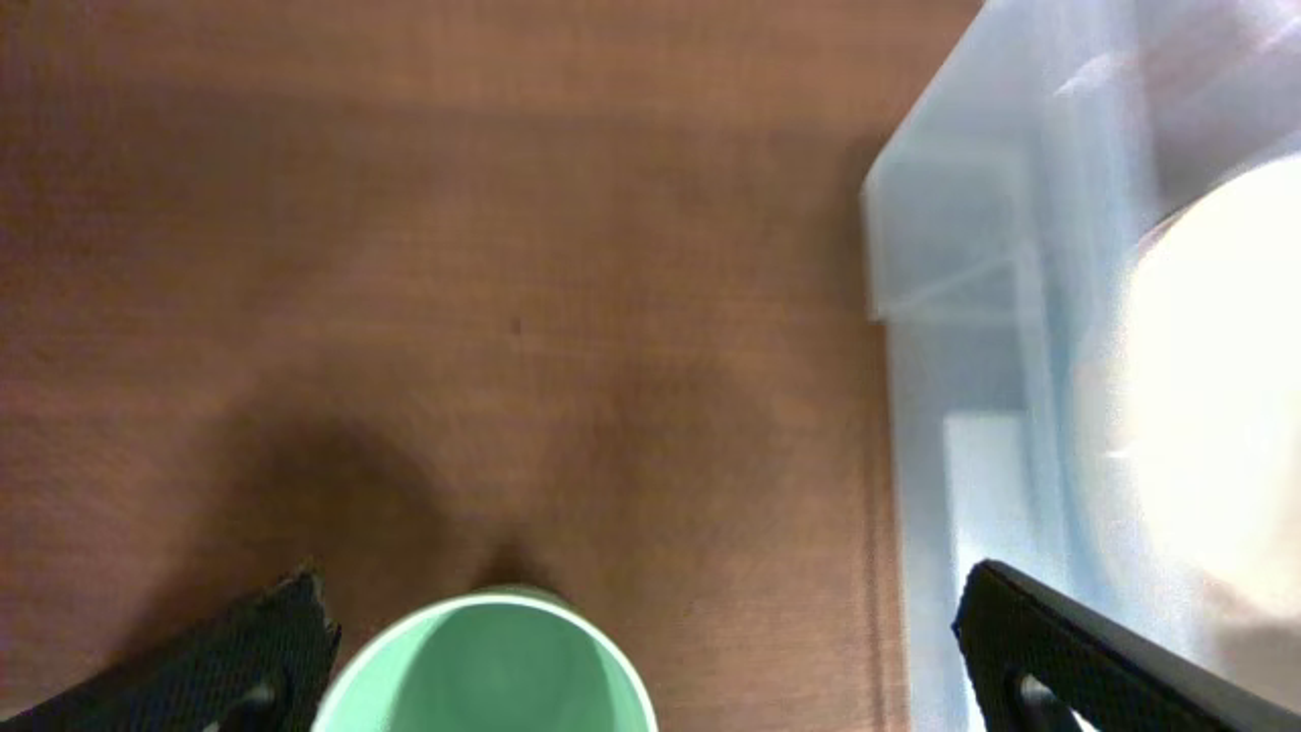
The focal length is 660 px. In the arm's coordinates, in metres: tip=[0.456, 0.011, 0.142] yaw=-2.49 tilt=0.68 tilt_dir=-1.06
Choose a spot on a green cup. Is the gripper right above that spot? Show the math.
Green cup: at (490, 663)
Going straight down, the gripper lands at: (601, 549)
Error right in the image ≈ -0.038 m
Error up in the image ≈ -0.039 m
Image right, in the arm's axes = (cos(yaw), sin(yaw)) = (cos(-2.49), sin(-2.49)) = (-0.795, -0.606)
Image up, in the arm's axes = (-sin(yaw), cos(yaw)) = (0.606, -0.795)
Move = error right × image right + error up × image up = -0.038 × (-0.795, -0.606) + (-0.039) × (0.606, -0.795) = (0.007, 0.054) m
Target = tip + move = (0.456, 0.011) + (0.007, 0.054) = (0.463, 0.065) m
Length of the move = √(0.007² + 0.054²) = 0.054 m
Lined up (within 0.02 m)? 0.054 ≥ 0.02, so no
